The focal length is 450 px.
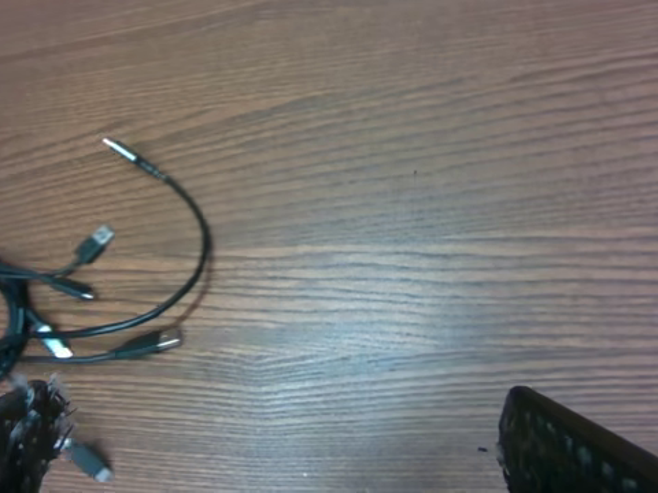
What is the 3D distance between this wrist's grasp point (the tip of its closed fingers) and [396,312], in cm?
19.7

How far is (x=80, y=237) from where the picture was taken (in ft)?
1.07

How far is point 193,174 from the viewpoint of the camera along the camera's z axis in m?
0.33

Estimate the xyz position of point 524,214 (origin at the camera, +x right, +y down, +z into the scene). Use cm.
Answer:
(12.3, -2.1, 29.4)

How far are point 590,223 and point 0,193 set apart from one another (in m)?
0.44

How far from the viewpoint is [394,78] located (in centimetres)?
33.6

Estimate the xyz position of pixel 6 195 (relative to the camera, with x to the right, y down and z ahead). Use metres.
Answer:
(-0.271, -0.043, 0.347)

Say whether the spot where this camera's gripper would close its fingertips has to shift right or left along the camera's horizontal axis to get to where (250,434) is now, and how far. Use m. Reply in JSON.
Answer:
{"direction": "left", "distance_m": 0.040}

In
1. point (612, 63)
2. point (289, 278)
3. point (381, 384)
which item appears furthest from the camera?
point (612, 63)

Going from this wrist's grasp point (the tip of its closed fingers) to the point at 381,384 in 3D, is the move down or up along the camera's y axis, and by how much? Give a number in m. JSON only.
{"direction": "down", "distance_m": 0.049}

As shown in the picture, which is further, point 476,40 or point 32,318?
point 476,40

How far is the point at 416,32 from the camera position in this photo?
346 millimetres

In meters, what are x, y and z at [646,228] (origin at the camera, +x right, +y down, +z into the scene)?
(0.189, -0.011, 0.284)

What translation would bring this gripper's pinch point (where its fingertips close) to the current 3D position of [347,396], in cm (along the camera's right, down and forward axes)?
(2.0, 5.7, 17.8)

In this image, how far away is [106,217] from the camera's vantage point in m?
0.33

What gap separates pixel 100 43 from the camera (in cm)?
38.4

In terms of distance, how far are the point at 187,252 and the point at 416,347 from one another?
6.64 inches

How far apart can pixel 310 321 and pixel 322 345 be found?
1.8 cm

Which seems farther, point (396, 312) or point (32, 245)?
point (32, 245)

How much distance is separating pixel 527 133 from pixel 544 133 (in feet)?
0.04

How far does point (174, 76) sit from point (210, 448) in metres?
0.29

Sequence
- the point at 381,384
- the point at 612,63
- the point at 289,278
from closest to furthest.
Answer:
the point at 381,384 < the point at 289,278 < the point at 612,63

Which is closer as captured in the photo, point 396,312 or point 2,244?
point 396,312

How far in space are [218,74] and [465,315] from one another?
264mm

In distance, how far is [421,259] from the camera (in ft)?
0.96

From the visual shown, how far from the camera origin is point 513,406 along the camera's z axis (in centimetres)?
9.5

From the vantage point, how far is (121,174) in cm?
34.0
